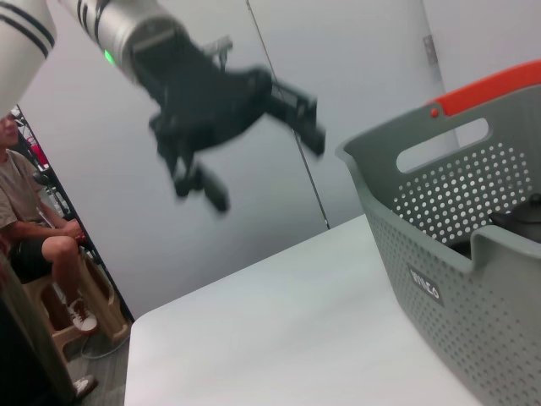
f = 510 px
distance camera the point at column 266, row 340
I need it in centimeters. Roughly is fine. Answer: 61 cm
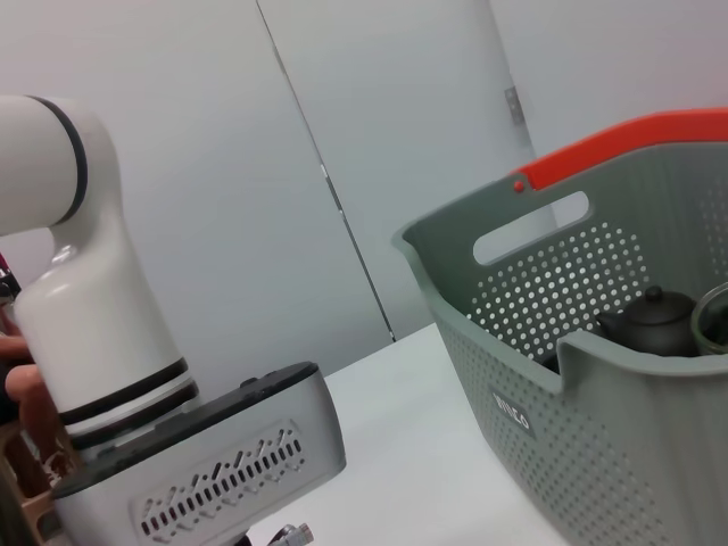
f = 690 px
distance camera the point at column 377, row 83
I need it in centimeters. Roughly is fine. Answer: 83 cm
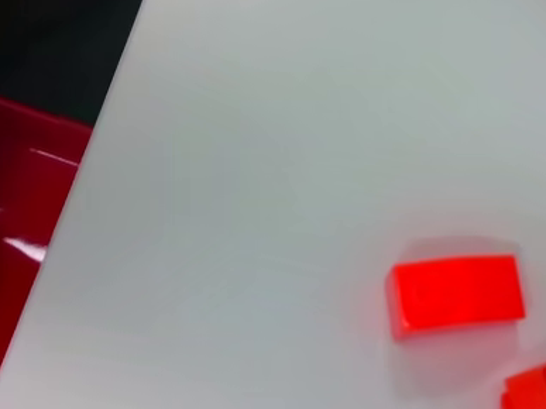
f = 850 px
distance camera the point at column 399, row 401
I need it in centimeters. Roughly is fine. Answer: 20 cm
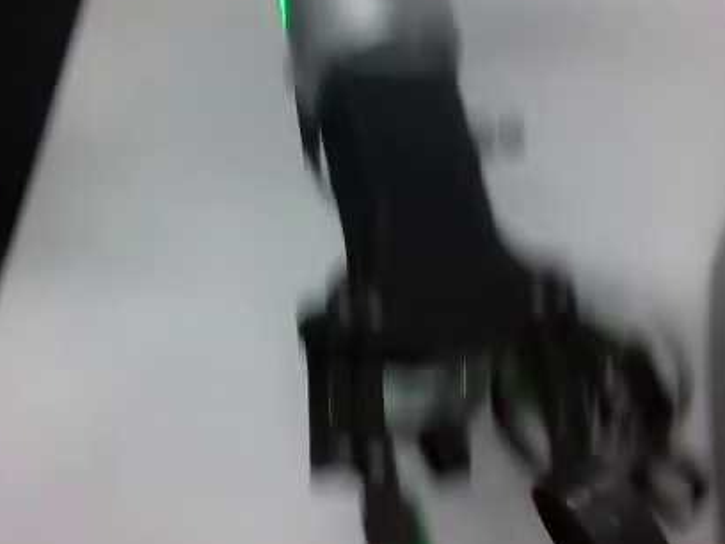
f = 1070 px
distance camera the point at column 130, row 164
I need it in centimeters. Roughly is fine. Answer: 52 cm
